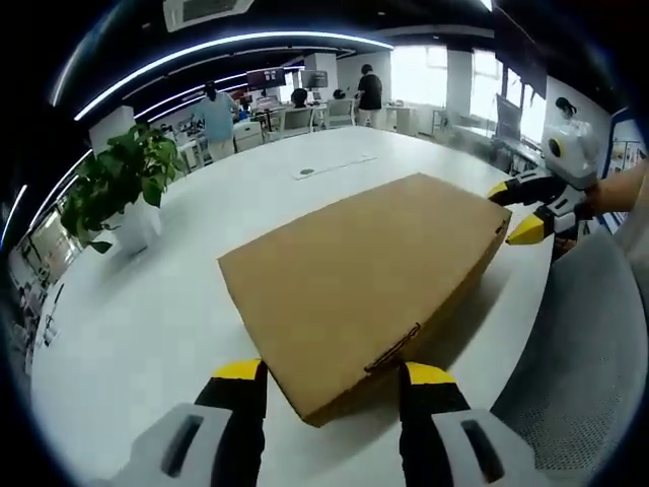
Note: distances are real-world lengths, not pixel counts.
[INFO] pixel (x=173, y=343) → pixel (x=445, y=96) length: 517.1 centimetres
[INFO] pixel (x=359, y=434) → pixel (x=375, y=126) length: 398.4 centimetres
[INFO] pixel (x=278, y=364) → pixel (x=403, y=160) length: 67.4 centimetres
